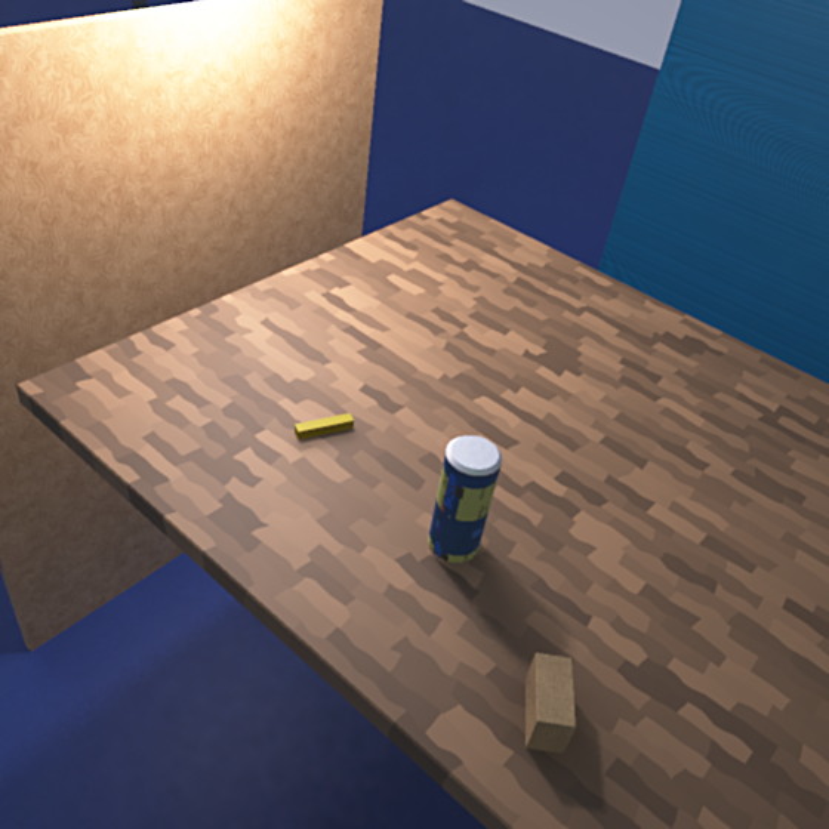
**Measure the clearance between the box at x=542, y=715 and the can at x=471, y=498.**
Approximately 135 millimetres

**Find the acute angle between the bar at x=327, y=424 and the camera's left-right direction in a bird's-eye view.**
Approximately 25°

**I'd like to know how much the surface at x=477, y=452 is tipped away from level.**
Approximately 0°

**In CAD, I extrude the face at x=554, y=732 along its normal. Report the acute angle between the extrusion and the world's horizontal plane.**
Approximately 1°

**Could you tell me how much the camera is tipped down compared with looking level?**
Approximately 40°

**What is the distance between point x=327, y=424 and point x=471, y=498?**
Approximately 248 millimetres

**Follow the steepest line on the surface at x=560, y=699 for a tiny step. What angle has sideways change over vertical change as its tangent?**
Approximately 90°

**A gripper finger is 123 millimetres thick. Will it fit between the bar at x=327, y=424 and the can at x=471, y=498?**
Yep

